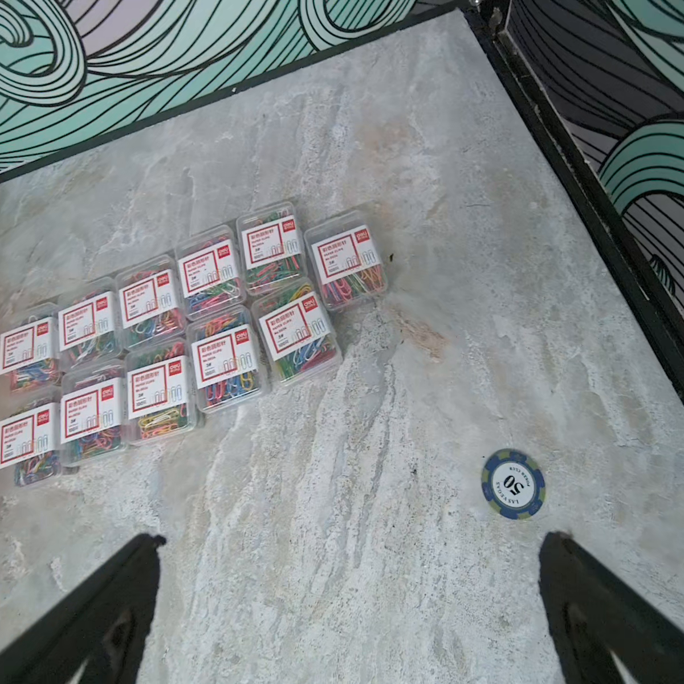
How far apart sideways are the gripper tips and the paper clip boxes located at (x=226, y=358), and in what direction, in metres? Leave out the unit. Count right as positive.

-0.089

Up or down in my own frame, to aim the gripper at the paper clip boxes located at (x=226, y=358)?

down

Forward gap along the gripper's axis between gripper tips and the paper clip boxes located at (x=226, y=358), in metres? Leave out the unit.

0.190

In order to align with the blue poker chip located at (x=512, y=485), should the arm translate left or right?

right

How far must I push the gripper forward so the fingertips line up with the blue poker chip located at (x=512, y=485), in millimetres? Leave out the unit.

128

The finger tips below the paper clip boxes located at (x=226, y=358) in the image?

yes

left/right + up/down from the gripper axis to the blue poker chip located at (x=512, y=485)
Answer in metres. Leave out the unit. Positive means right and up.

0.113, -0.110

